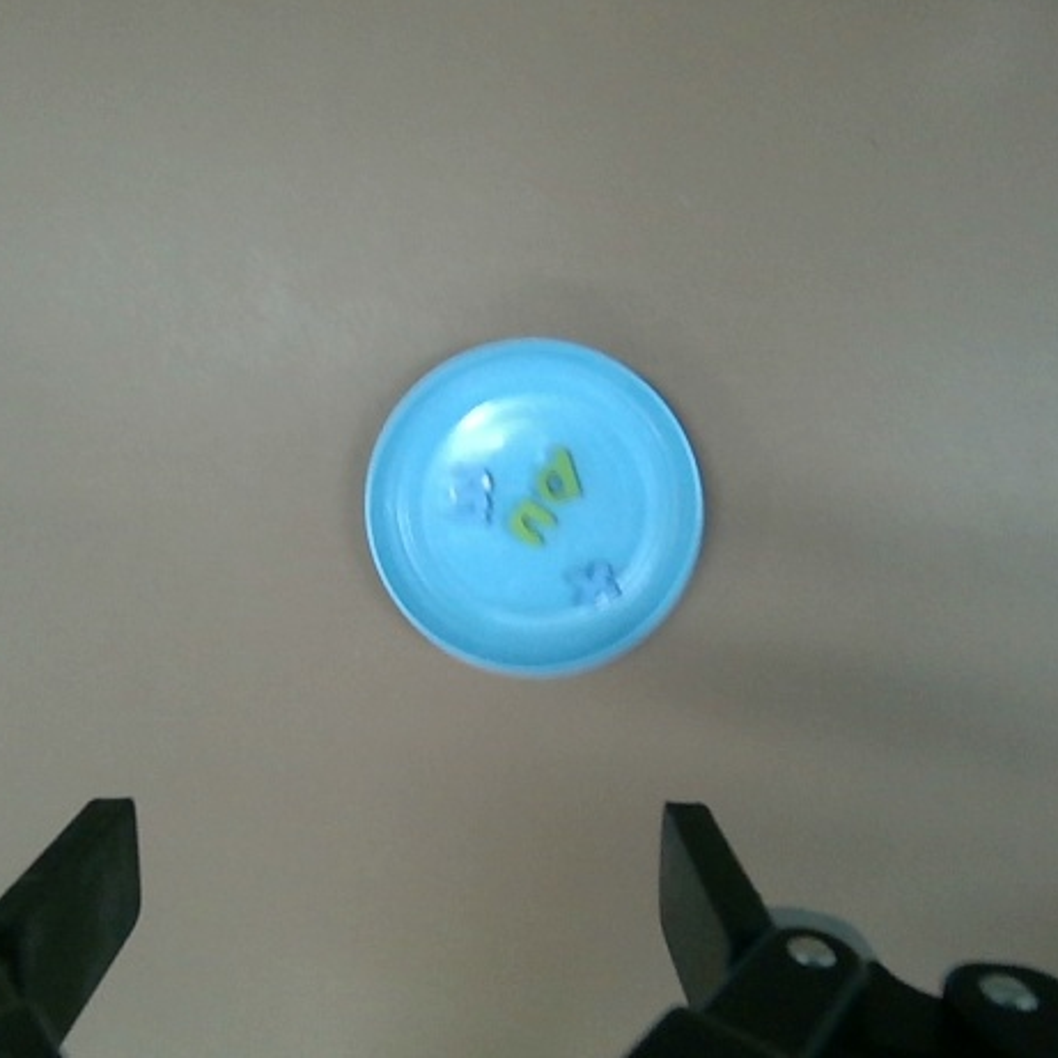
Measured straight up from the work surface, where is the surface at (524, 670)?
approximately 0.9 inches

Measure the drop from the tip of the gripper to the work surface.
approximately 15.7 inches

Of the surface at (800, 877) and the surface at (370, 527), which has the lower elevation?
the surface at (800, 877)

